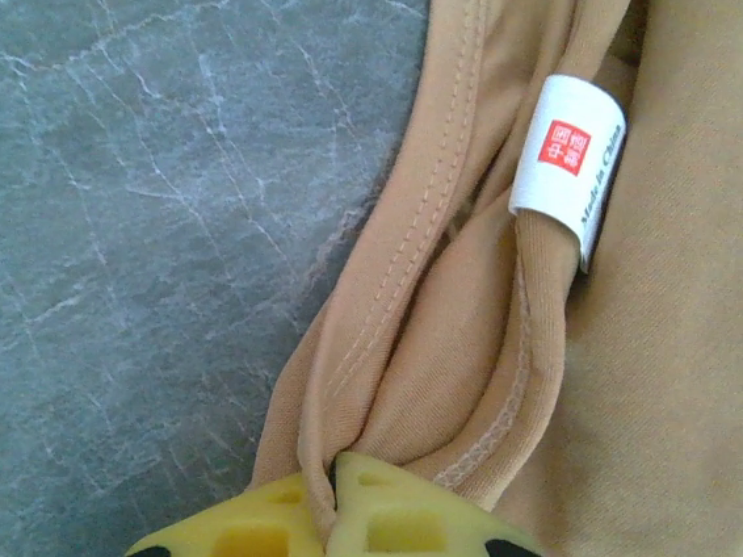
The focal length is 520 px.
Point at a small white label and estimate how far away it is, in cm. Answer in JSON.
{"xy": [578, 128], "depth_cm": 9.3}
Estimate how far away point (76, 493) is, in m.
0.095
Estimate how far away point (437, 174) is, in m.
0.102
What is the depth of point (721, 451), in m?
0.095
